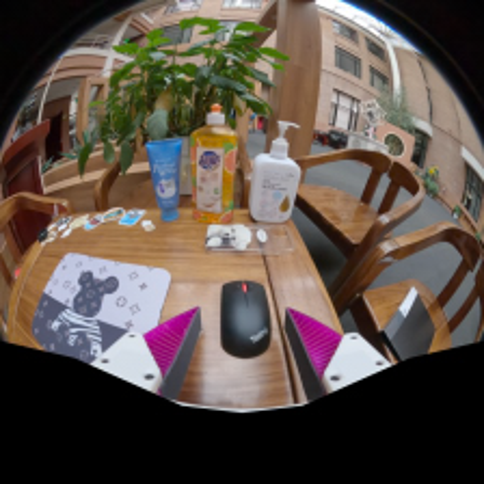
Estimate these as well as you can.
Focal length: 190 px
Operator: What does the small black mouse at pixel (245,316) measure across (millimeters)? A rough figure will do. Just the number.
Robot: 51
Operator: Which of these two is further from the camera: the leafy plant at pixel (158,93), the small black mouse at pixel (245,316)?
Robot: leafy plant
